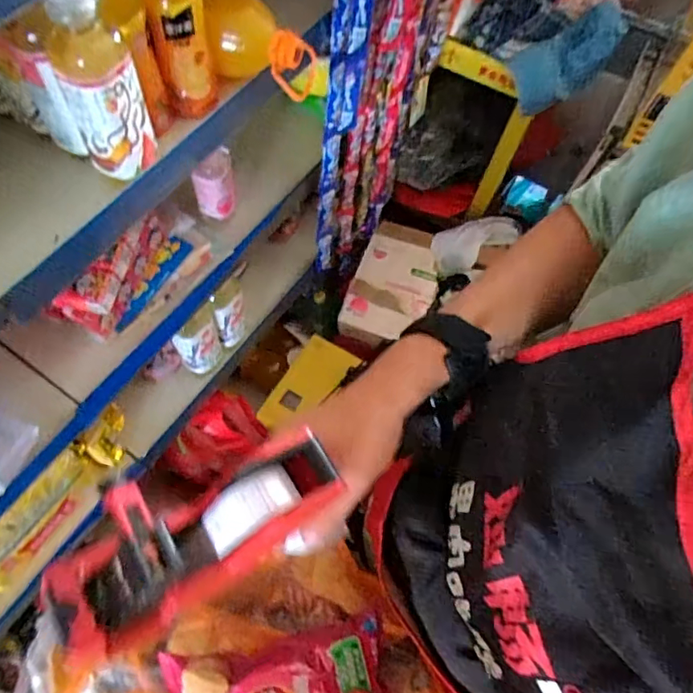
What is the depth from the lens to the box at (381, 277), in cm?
116.0
